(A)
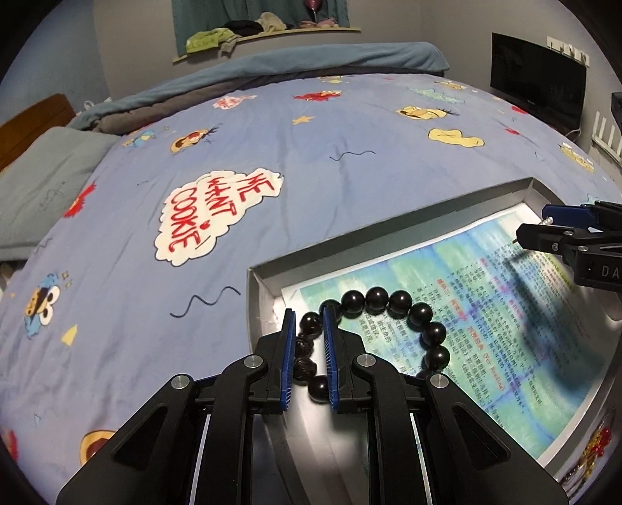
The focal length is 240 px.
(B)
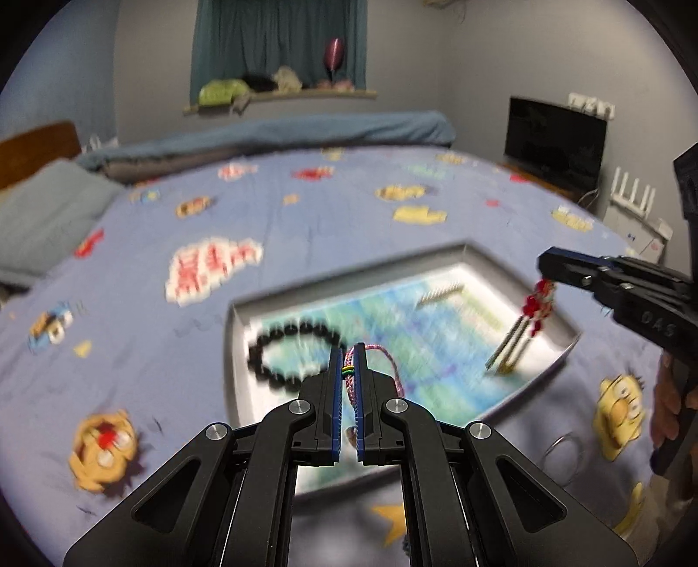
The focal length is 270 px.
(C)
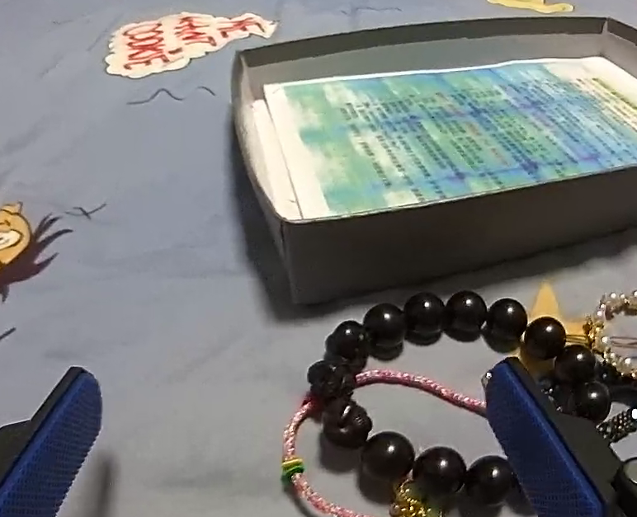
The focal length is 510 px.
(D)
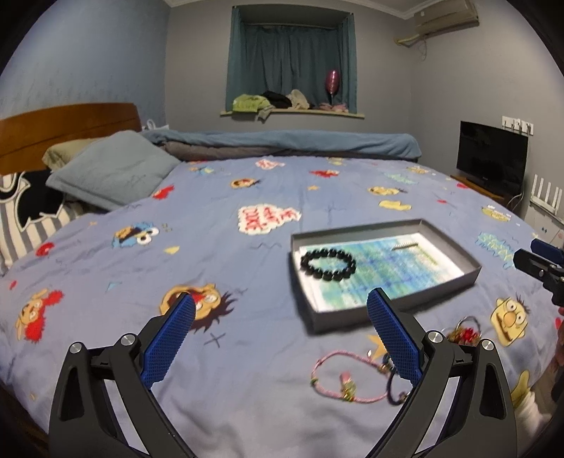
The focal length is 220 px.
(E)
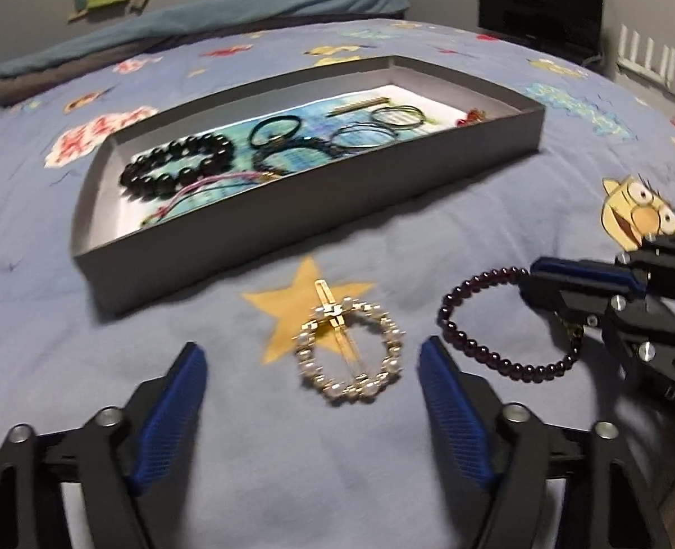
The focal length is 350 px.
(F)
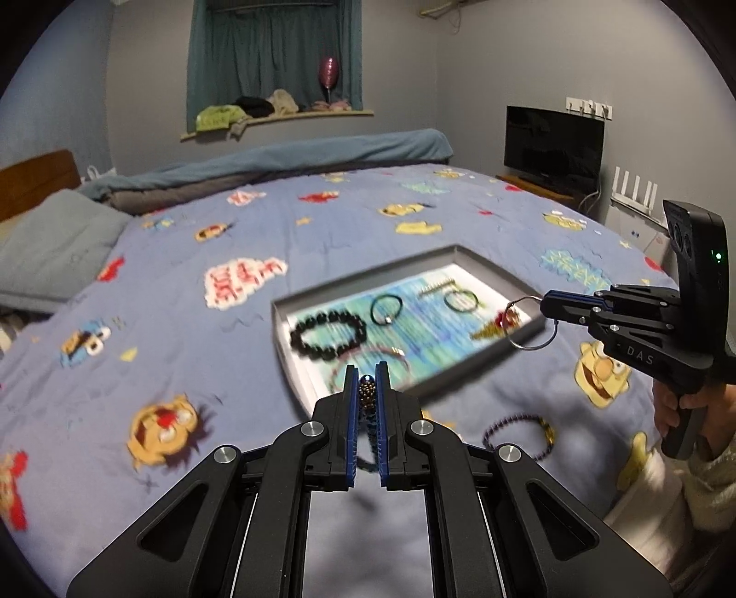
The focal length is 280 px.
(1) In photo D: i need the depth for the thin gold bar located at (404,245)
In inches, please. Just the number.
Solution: 14.6
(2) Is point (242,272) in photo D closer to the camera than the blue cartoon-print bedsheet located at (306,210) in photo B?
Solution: Yes.
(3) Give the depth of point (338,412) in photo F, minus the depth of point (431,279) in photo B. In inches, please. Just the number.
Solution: -8.7
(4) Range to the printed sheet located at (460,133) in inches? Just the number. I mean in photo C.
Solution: 10.3
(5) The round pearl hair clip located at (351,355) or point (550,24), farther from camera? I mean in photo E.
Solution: point (550,24)
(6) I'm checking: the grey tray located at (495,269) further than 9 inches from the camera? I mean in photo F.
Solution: Yes.
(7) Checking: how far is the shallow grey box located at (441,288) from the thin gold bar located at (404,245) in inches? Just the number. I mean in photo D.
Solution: 6.0
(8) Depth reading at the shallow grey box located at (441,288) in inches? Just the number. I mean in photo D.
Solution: 9.0
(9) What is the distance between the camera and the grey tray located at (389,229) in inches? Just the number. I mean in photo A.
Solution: 6.1
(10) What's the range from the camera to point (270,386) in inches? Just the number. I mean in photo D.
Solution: 6.8
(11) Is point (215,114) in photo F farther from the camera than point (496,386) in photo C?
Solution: Yes.
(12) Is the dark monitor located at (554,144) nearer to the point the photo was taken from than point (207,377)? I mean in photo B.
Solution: No.
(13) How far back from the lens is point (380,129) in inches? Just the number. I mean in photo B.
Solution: 41.3
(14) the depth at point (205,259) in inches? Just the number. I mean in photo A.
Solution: 7.5
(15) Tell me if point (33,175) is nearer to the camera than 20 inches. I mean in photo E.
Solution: Yes.
